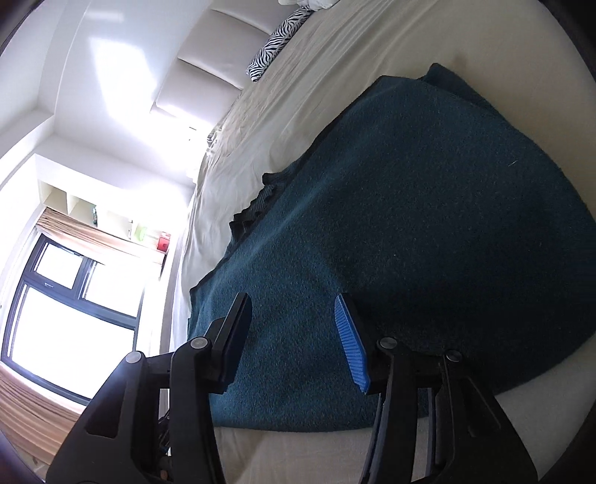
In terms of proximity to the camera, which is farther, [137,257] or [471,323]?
[137,257]

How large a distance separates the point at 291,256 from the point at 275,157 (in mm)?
169

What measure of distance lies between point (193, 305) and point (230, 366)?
1.174 feet

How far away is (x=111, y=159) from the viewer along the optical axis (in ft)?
5.333

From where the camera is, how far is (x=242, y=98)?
116.7 cm

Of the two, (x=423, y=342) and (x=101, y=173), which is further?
(x=101, y=173)

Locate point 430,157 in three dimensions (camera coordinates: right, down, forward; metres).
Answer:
(0.079, -0.046, 0.108)

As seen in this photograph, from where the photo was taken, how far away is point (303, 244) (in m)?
0.178

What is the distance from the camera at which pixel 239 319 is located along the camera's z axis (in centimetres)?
9.4

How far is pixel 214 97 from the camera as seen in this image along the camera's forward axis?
136.1 cm

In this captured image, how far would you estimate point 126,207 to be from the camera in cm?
171.2

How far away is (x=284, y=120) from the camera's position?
1.113 ft

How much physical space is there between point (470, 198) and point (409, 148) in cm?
5.6

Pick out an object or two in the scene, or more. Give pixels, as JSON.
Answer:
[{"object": "dark-framed window", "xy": [71, 298]}, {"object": "open shelves", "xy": [75, 201]}]

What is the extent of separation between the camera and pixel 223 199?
1.555 ft

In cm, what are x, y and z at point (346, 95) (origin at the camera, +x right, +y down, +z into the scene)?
(5.8, -14.9, 20.3)

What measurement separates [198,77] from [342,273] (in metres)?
1.717

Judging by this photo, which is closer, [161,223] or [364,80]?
[364,80]
